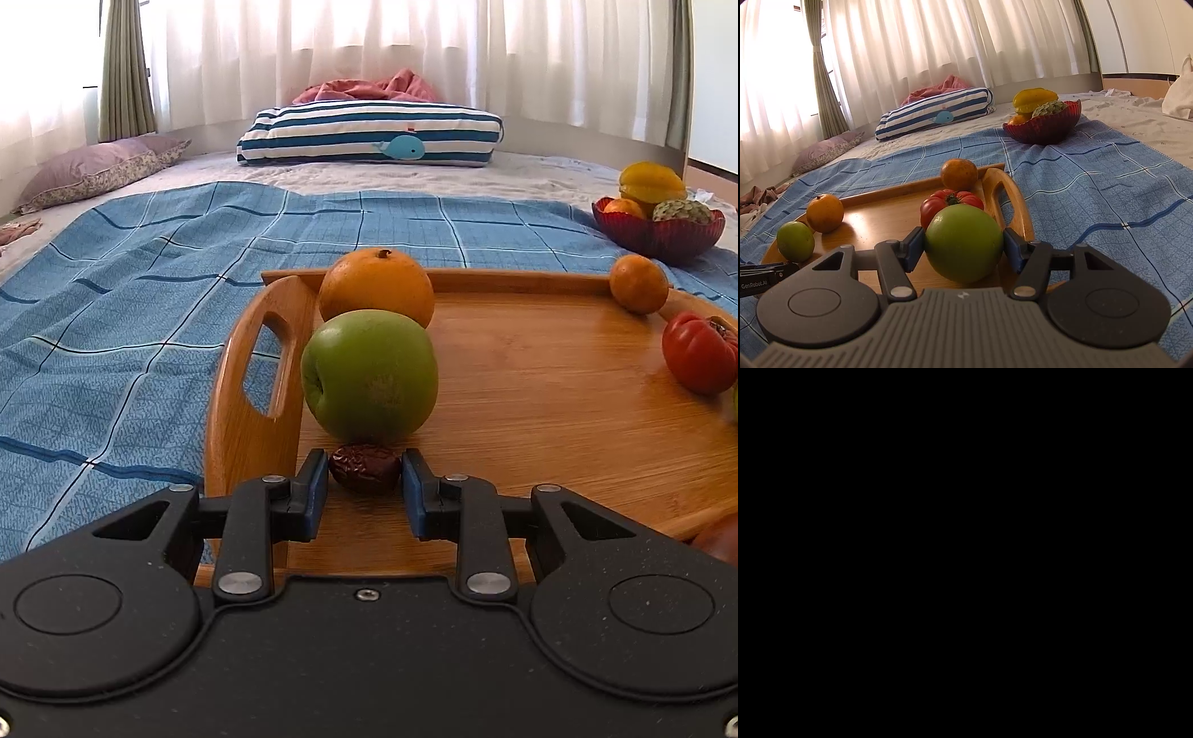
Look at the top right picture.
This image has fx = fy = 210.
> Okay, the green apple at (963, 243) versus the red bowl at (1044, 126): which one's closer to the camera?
the green apple
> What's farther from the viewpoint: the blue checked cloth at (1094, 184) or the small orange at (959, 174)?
the small orange
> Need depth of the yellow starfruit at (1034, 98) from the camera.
49.3 cm
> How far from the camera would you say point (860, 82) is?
156.0 cm
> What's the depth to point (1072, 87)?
142.9 cm
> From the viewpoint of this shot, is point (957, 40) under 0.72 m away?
no
